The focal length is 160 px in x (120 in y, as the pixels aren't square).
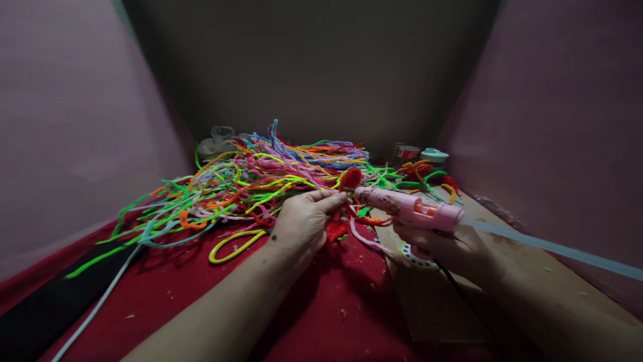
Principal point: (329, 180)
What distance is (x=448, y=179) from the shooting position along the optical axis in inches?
16.76

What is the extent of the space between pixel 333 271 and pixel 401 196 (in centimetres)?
17.8

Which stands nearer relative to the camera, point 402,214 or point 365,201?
point 402,214

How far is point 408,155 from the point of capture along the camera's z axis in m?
0.456

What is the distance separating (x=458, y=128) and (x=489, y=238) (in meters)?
0.354

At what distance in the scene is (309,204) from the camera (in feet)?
0.617

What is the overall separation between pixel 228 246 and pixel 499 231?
47.1cm

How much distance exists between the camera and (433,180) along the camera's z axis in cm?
46.3

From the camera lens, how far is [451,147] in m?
0.435

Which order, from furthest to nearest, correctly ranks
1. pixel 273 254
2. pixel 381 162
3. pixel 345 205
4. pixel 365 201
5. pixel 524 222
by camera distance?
pixel 381 162
pixel 524 222
pixel 345 205
pixel 365 201
pixel 273 254

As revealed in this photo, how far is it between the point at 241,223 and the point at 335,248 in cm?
18.8

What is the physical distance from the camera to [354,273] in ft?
0.726

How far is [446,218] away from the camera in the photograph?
0.427ft

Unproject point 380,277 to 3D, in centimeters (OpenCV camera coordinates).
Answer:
(6.9, 17.5, 21.7)

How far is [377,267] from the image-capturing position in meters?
0.230

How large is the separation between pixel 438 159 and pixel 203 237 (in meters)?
0.573

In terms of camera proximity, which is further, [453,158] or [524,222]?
[453,158]

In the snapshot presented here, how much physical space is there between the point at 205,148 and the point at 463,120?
707 millimetres

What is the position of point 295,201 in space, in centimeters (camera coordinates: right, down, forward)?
(-4.2, 3.4, 19.6)

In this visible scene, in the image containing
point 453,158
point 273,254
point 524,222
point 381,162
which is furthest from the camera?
point 381,162

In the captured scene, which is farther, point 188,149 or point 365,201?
point 188,149

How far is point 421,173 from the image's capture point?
0.434 metres

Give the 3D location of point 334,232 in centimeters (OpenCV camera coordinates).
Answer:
(0.7, 12.0, 27.9)
